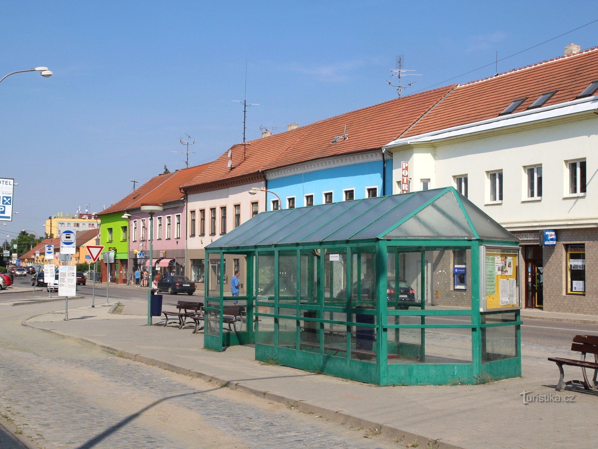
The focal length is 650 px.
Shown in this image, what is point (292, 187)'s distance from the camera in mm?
40471

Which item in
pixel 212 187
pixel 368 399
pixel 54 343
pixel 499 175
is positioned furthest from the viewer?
pixel 212 187

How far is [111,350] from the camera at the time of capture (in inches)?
587

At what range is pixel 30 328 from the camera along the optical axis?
20.9m

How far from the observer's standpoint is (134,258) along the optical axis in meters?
64.3

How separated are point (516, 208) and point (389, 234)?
20.1 m

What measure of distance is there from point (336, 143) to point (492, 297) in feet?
94.3

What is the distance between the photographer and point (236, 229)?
15.1 meters

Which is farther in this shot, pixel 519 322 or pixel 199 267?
pixel 199 267

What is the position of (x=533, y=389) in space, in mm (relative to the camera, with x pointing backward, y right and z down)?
(-9407, 3405, 2391)

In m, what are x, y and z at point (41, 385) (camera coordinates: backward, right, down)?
(-10.40, -4.11, 2.57)

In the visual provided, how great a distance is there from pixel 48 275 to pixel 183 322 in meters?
18.6

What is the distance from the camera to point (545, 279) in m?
27.3

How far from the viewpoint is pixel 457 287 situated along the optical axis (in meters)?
10.1

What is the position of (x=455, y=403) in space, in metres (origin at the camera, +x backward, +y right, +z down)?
(-8.44, 2.03, 2.32)

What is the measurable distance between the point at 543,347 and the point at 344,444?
9.49 meters

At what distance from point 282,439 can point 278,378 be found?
341 centimetres

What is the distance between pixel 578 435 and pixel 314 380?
14.8 ft

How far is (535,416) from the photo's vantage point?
25.2 feet

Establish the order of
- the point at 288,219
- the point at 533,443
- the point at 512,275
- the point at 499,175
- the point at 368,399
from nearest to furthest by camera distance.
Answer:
the point at 533,443
the point at 368,399
the point at 512,275
the point at 288,219
the point at 499,175

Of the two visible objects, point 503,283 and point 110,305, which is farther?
point 110,305

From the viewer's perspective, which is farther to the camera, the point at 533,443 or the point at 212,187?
the point at 212,187

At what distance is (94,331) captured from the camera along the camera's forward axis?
18.9 metres
